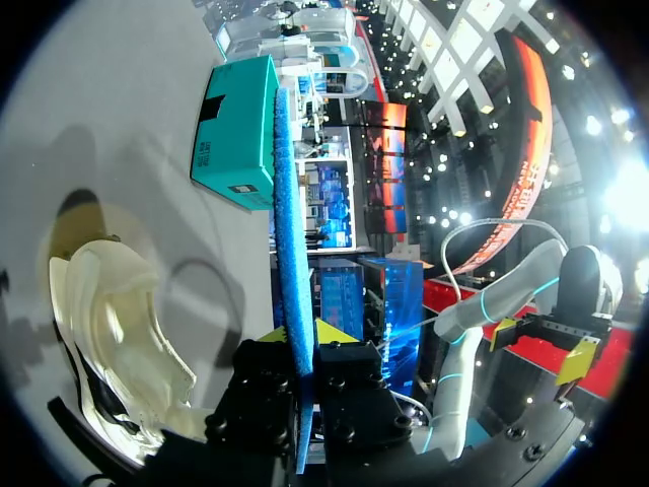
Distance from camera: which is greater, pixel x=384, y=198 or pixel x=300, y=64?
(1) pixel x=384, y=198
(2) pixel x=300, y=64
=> 1
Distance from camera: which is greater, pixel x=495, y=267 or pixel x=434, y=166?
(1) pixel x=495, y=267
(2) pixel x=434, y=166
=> 2
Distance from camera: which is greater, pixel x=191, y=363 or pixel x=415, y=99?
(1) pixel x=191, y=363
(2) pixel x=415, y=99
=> 2
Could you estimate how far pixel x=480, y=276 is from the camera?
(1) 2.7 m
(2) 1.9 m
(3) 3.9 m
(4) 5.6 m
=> 3
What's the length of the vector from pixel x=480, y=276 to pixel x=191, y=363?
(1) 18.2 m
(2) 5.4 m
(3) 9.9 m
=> 2
